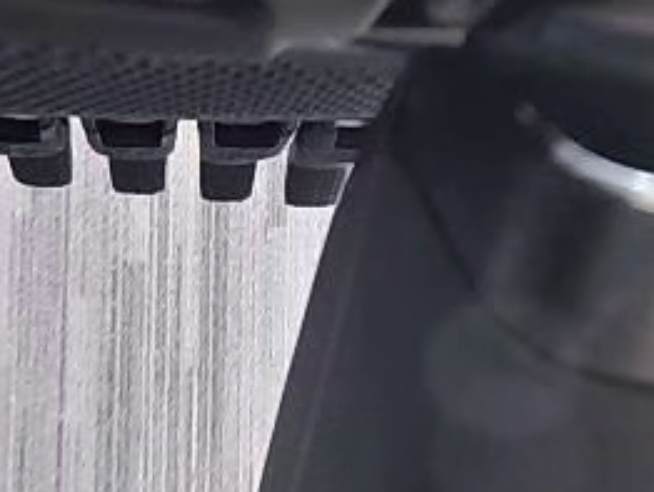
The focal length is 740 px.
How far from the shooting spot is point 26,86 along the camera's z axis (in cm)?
7.3

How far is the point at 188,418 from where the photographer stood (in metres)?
0.662

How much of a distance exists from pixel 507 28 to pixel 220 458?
0.672 meters

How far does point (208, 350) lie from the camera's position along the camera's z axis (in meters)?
0.682

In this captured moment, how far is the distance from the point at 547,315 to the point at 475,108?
0.014 m

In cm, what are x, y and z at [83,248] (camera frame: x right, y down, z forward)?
(-20.8, 0.1, 61.1)

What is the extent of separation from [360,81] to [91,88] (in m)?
0.029

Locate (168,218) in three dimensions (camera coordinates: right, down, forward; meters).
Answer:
(-0.146, -0.026, 0.668)

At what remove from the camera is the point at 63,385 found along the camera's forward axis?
0.586 metres

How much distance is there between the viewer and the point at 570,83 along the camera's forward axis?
0.050 m

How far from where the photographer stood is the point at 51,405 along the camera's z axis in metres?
0.577

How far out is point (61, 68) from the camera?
66mm

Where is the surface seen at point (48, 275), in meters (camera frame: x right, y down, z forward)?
(-0.231, 0.024, 0.587)

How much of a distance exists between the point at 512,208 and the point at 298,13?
1.9 centimetres

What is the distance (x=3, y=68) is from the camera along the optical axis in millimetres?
67

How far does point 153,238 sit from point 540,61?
0.629m

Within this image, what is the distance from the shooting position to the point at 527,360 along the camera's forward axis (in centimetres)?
4.7
